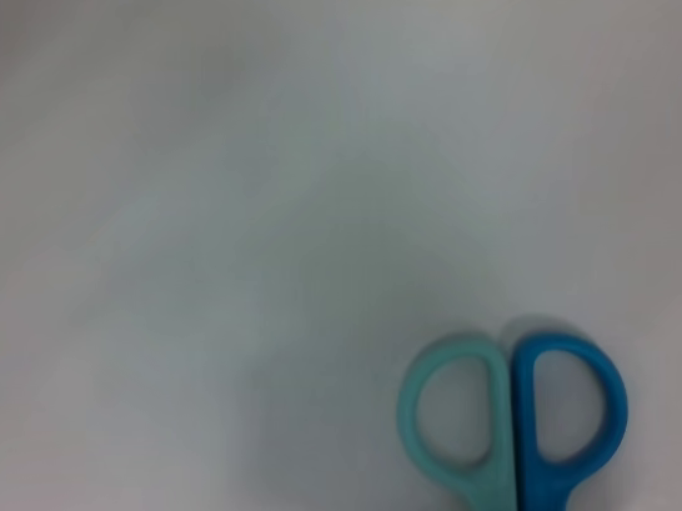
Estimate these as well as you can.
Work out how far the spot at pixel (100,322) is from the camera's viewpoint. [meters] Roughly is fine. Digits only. 0.18
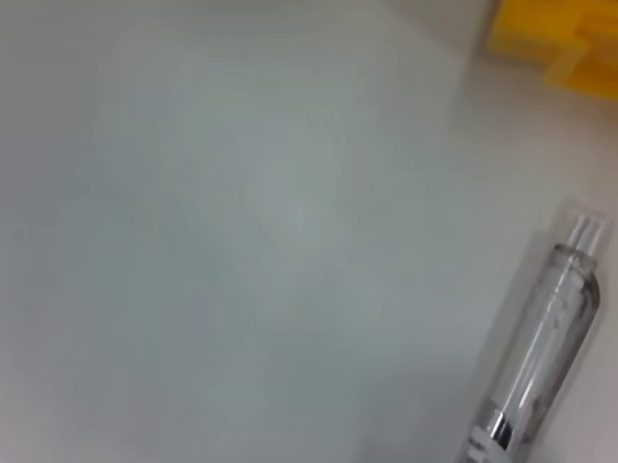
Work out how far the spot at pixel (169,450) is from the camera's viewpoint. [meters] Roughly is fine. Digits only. 0.20
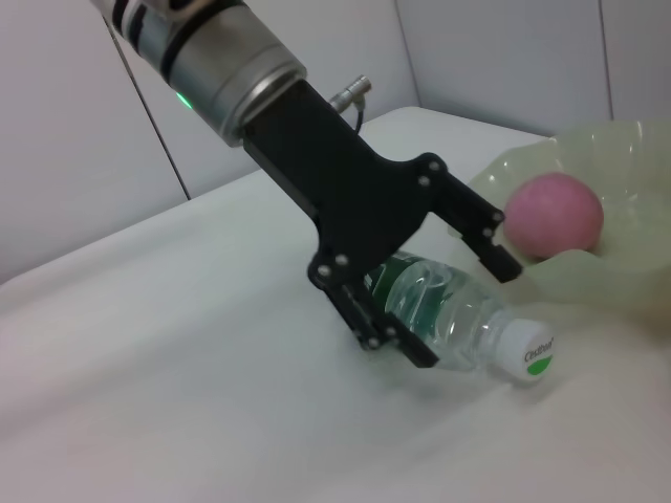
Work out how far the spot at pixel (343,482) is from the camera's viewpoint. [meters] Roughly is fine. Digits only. 0.35
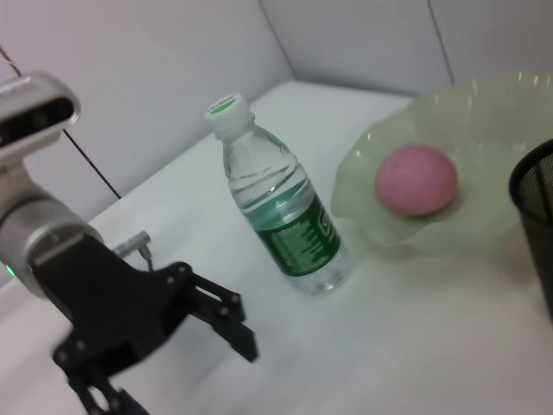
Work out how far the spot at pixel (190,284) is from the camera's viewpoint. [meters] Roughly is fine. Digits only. 0.32
